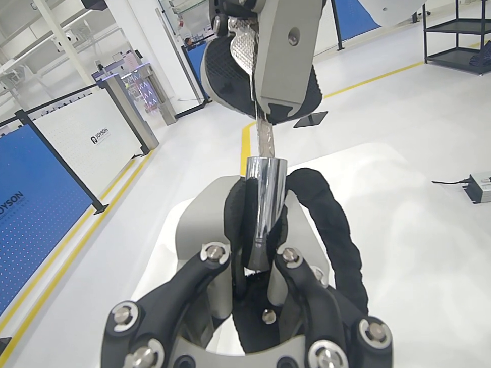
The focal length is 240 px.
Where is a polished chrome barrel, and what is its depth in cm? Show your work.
Location: (266, 172)
Edge pixels: (258, 271), (267, 157)
Size in the image = sqrt((267 - 258)^2 + (271 - 157)^2) = 114 px
Real size ≈ 4.8 cm
Depth = focal length * real size / size in the image = 240 * 4.8 / 114 = 10.1 cm
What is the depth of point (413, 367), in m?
0.240
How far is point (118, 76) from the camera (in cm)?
348.6
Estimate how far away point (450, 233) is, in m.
0.335
